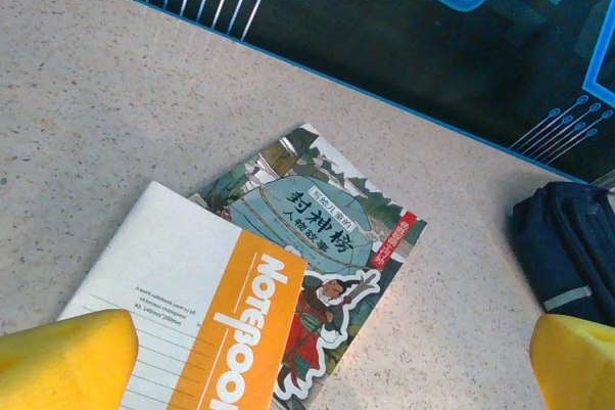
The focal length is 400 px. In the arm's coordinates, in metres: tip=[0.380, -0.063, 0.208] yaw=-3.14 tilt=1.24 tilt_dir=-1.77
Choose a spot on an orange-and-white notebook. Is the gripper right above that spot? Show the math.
Orange-and-white notebook: pixel (205, 323)
Going straight down, the gripper lands: below the image
Error right in the image ≈ 0.012 m
Error up in the image ≈ 0.069 m
Image right, in the arm's axes = (cos(yaw), sin(yaw)) = (cos(-3.14), sin(-3.14)) = (-1.000, -0.002)
Image up, in the arm's axes = (-sin(yaw), cos(yaw)) = (0.002, -1.000)
Move = error right × image right + error up × image up = 0.012 × (-1.000, -0.002) + 0.069 × (0.002, -1.000) = (-0.012, -0.069) m
Goal = tip + move = (0.380, -0.063) + (-0.012, -0.069) = (0.368, -0.132) m
Length of the move = √((-0.012)² + (-0.069)²) = 0.070 m
Lined up (within 0.02 m)? 0.070 ≥ 0.02, so no
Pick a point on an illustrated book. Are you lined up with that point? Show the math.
Illustrated book: pixel (327, 240)
Going straight down, the gripper lands: below the image
Error right in the image ≈ 0.101 m
Error up in the image ≈ 0.164 m
Image right, in the arm's axes = (cos(yaw), sin(yaw)) = (cos(-3.14), sin(-3.14)) = (-1.000, -0.002)
Image up, in the arm's axes = (-sin(yaw), cos(yaw)) = (0.002, -1.000)
Move = error right × image right + error up × image up = 0.101 × (-1.000, -0.002) + 0.164 × (0.002, -1.000) = (-0.101, -0.164) m
Goal = tip + move = (0.380, -0.063) + (-0.101, -0.164) = (0.279, -0.227) m
Length of the move = √((-0.101)² + (-0.164)²) = 0.193 m
Lined up (within 0.02 m)? 0.193 ≥ 0.02, so no
